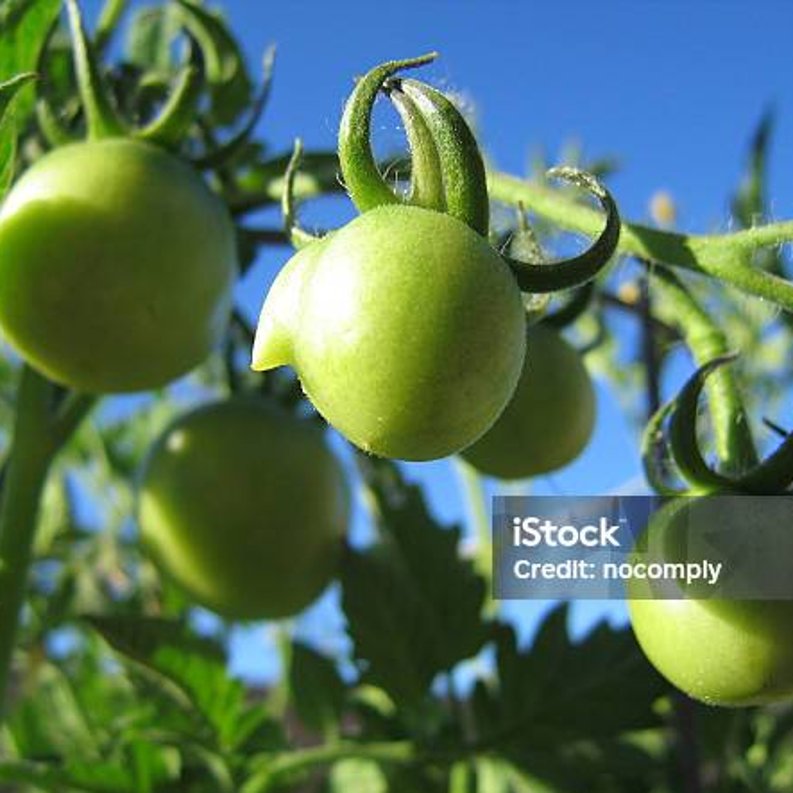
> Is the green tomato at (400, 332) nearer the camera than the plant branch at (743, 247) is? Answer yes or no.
yes
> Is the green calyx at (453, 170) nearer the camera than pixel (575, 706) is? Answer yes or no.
yes
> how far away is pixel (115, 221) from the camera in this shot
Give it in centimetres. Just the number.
33.9
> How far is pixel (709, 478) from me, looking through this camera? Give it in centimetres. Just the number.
31.2
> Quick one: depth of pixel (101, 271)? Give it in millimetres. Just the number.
334
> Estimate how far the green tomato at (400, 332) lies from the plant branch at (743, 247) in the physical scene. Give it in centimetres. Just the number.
7.2
